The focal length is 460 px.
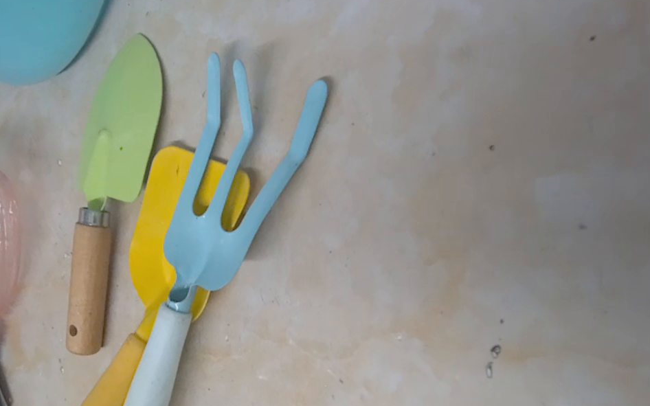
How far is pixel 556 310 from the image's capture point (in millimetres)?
170

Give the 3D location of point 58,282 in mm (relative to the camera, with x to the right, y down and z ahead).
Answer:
(-190, 52, 297)

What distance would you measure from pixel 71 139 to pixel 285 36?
0.566 feet

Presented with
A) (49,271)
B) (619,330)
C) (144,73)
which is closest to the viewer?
(619,330)

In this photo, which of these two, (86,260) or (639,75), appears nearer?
(639,75)

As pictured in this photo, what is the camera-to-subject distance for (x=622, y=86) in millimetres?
173

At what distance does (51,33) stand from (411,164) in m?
0.222

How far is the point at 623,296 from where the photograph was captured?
16.4 cm

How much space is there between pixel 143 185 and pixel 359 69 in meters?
0.133

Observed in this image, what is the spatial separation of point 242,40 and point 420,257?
133 millimetres

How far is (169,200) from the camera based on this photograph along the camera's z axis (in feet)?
0.786

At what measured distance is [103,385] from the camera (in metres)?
0.221

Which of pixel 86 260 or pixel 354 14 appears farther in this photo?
pixel 86 260

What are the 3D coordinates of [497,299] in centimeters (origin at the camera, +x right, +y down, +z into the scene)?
(5.9, 3.4, 17.8)

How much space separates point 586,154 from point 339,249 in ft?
0.292

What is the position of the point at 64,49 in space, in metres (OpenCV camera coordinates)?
(-0.165, -0.090, 0.282)

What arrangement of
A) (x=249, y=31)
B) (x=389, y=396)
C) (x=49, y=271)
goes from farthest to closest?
1. (x=49, y=271)
2. (x=249, y=31)
3. (x=389, y=396)

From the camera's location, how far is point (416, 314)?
0.620 feet

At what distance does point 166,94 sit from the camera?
263 mm

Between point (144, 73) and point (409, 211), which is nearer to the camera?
point (409, 211)

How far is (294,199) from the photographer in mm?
219

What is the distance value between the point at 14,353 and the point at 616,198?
1.251ft

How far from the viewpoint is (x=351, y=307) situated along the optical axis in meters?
0.200
